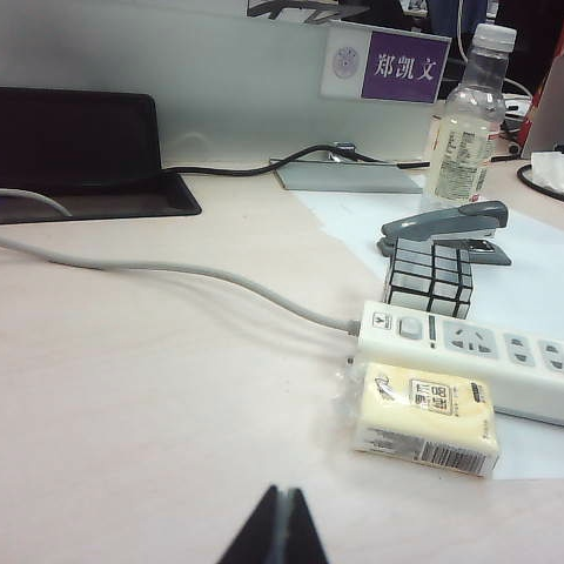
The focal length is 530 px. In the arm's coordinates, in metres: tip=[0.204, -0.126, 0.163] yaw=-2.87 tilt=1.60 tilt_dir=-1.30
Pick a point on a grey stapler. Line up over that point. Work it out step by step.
Grey stapler: at (461, 228)
Spot straight below the gripper: below the picture
Offset right in the picture ~ 0.137 m
Offset up in the picture ~ 0.413 m
Picture right, in the arm's axes = (cos(yaw), sin(yaw)) = (cos(-2.87), sin(-2.87)) = (-0.963, -0.268)
Picture up, in the arm's axes = (-sin(yaw), cos(yaw)) = (0.268, -0.963)
Move = offset right * picture right + offset up * picture up = 0.137 * (-0.963, -0.268) + 0.413 * (0.268, -0.963) = (-0.021, -0.434) m
New position = tip + move = (0.204, -0.126) + (-0.021, -0.434) = (0.183, -0.560) m
Length of the move = sqrt((-0.021)**2 + (-0.434)**2) = 0.435 m
Lined up already (within 0.02 m)? 0.435 >= 0.02, so no
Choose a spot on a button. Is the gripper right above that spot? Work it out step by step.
Button: at (411, 329)
Spot straight below the gripper: below the picture
Offset right in the picture ~ 0.068 m
Offset up in the picture ~ 0.230 m
Picture right, in the arm's axes = (cos(yaw), sin(yaw)) = (cos(-2.87), sin(-2.87)) = (-0.963, -0.268)
Picture up, in the arm's axes = (-sin(yaw), cos(yaw)) = (0.268, -0.963)
Move = offset right * picture right + offset up * picture up = 0.068 * (-0.963, -0.268) + 0.230 * (0.268, -0.963) = (-0.004, -0.240) m
New position = tip + move = (0.204, -0.126) + (-0.004, -0.240) = (0.200, -0.366) m
Length of the move = sqrt((-0.004)**2 + (-0.240)**2) = 0.240 m
Lined up (within 0.02 m)? 0.240 >= 0.02, so no
